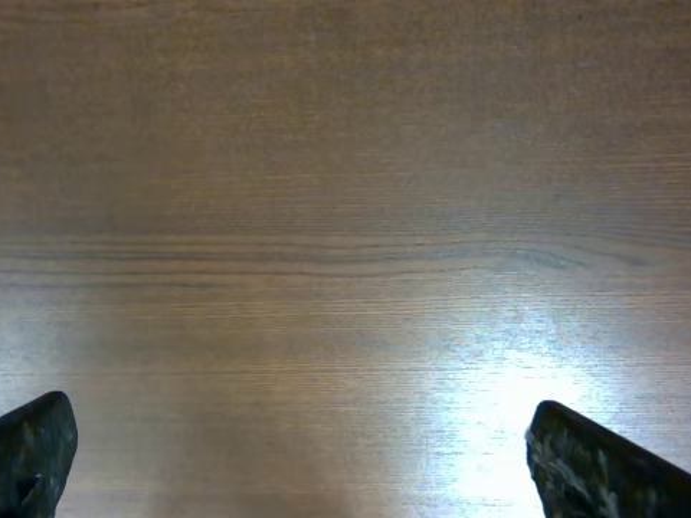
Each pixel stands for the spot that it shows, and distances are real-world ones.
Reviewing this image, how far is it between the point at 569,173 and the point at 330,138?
0.502ft

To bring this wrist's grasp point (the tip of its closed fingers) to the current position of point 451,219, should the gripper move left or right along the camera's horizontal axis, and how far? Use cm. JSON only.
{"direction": "right", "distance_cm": 7.7}

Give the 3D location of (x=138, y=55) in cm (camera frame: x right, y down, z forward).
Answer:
(-12.6, -12.4, 27.4)

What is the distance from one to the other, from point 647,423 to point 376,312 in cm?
22.0

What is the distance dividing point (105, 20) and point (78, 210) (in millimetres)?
120

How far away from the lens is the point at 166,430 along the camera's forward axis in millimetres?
347

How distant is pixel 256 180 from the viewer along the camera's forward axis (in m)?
0.298

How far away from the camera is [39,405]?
7.9cm

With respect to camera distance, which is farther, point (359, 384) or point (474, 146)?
point (359, 384)

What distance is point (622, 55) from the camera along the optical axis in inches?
11.40

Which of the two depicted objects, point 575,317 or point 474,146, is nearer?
point 474,146

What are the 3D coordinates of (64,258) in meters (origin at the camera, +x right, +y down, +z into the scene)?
(-0.194, 0.000, 0.306)

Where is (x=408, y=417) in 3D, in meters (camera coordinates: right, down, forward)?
(0.046, 0.118, 0.352)

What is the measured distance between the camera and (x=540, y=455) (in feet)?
0.315

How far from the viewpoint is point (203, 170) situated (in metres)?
0.295

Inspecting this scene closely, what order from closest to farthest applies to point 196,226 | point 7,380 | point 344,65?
1. point 344,65
2. point 196,226
3. point 7,380

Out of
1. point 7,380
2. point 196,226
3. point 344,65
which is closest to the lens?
point 344,65

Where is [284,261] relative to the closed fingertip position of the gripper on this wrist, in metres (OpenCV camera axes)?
(-0.033, -0.033, 0.220)

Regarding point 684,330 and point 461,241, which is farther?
point 684,330

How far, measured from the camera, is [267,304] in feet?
1.057

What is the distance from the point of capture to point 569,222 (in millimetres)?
316

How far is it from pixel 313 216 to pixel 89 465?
0.268 m

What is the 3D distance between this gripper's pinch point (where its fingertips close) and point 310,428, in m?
0.274

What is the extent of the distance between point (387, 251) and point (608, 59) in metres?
0.173

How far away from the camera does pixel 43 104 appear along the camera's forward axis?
0.278 m

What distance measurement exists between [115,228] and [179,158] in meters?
0.065

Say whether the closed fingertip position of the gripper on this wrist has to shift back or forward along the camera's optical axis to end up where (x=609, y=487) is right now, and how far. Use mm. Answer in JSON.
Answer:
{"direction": "back", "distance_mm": 18}
